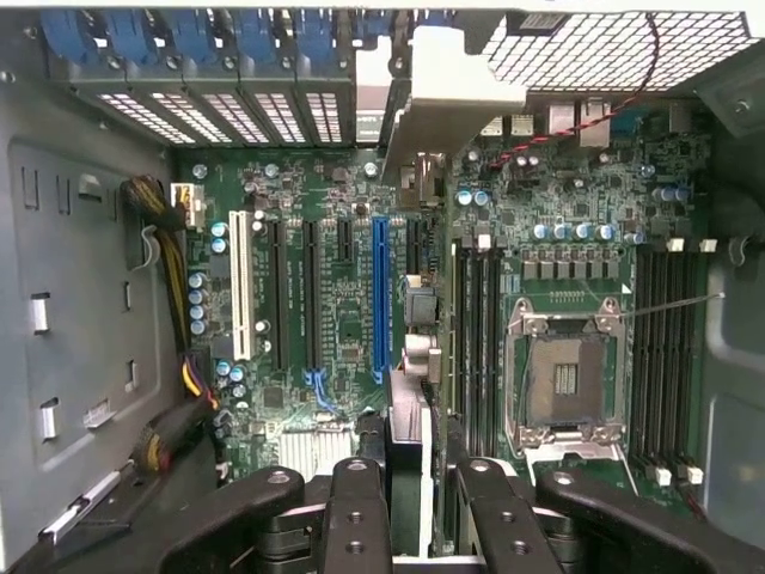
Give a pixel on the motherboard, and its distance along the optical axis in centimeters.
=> <334, 203>, 28.1 cm
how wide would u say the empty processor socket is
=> ~4.8 cm.
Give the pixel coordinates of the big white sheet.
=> I can't tell, because I don't see any big white sheet.
